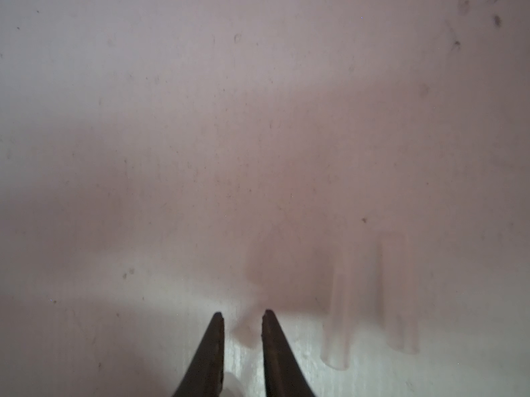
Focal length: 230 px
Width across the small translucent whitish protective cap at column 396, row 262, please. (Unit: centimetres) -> 1.4 centimeters
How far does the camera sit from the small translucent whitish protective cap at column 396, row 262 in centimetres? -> 10.5 centimeters
